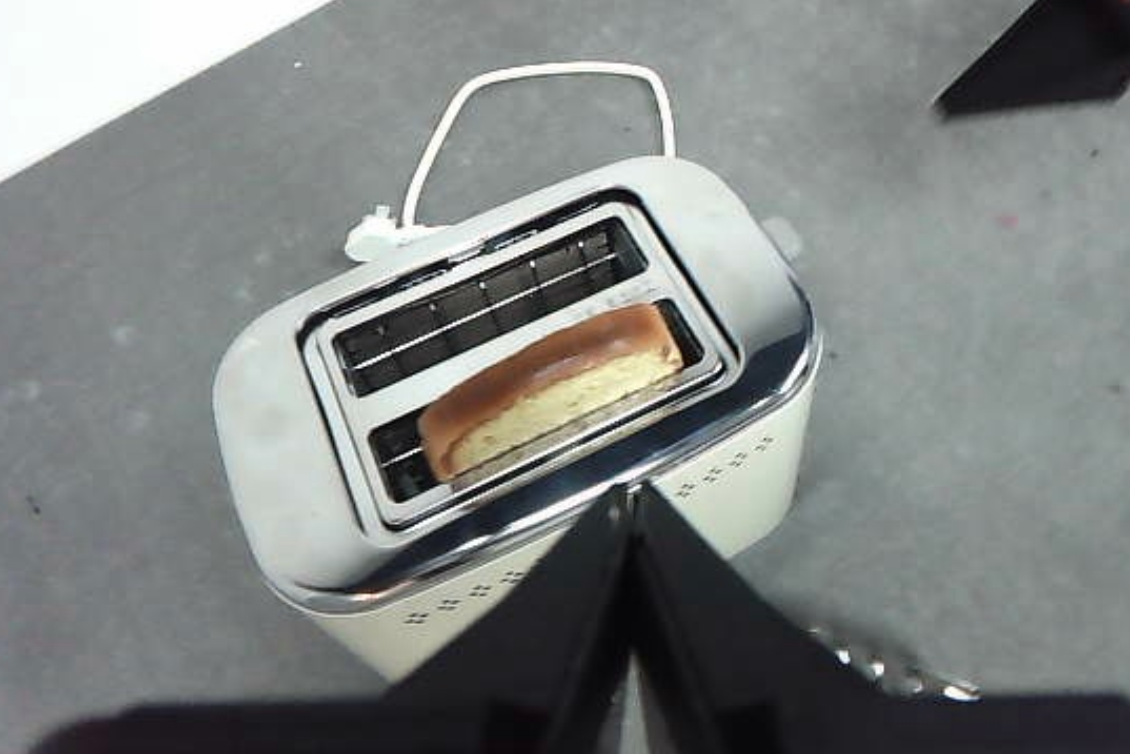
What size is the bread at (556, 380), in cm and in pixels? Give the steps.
Actual span ≈ 10.0 cm
Edge pixels: (423, 443), (665, 329)
Apparent span = √((665 - 423)² + (443 - 329)²) = 268 px
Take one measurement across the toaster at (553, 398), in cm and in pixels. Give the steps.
Actual span ≈ 24.2 cm
Edge pixels: (240, 515), (808, 304)
Apparent span = √((808 - 240)² + (515 - 304)²) = 606 px
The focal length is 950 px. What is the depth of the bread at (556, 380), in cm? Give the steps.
Distance = focal length × actual span / apparent span = 950 × 10.0 / 268 = 35.4 cm
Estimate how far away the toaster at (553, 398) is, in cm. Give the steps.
Distance = focal length × actual span / apparent span = 950 × 24.2 / 606 = 37.9 cm
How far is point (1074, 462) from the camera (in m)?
0.546
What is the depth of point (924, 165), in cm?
67.0
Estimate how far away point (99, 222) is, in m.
0.697
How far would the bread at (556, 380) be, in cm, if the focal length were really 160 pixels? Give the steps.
Distance = focal length × actual span / apparent span = 160 × 10.0 / 268 = 6.0 cm
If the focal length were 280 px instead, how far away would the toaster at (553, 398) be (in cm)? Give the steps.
Distance = focal length × actual span / apparent span = 280 × 24.2 / 606 = 11.2 cm
